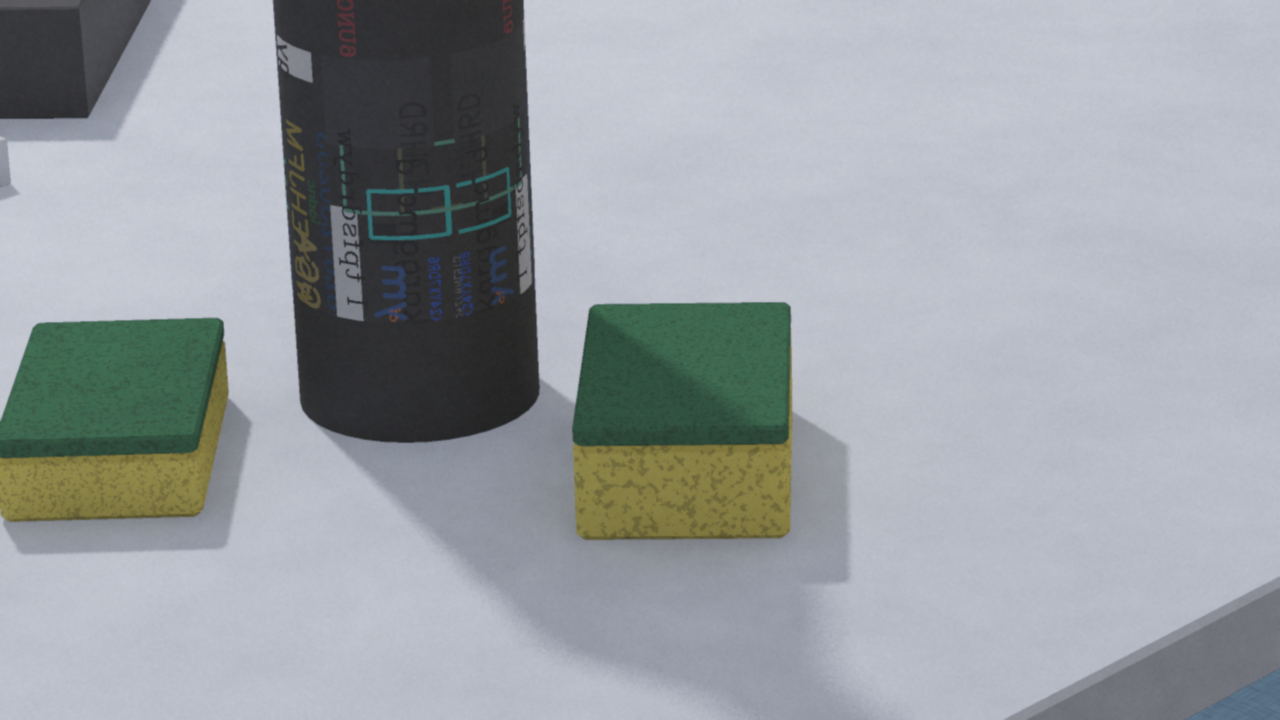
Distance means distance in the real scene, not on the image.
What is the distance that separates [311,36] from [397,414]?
12.2cm

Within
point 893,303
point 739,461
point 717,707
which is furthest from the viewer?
point 893,303

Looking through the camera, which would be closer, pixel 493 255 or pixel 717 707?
pixel 717 707

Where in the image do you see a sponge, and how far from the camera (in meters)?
(684,422), 1.174 meters

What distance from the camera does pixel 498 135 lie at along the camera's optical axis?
123.2 cm

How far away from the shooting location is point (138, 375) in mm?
1242

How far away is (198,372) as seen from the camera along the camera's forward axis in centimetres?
124.2

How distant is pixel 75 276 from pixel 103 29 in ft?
0.668

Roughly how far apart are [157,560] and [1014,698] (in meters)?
0.260

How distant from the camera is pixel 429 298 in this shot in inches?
48.74

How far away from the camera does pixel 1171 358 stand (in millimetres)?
1300

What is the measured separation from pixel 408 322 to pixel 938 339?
0.606ft

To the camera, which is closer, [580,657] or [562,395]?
[580,657]

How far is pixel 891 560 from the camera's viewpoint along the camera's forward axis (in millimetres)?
1170

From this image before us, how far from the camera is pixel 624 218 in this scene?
4.686 feet

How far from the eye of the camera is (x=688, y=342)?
4.033ft

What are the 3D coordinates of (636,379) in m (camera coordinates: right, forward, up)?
(-0.001, 1.204, -0.006)

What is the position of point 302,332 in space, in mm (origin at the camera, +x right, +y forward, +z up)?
(-105, 1265, 9)
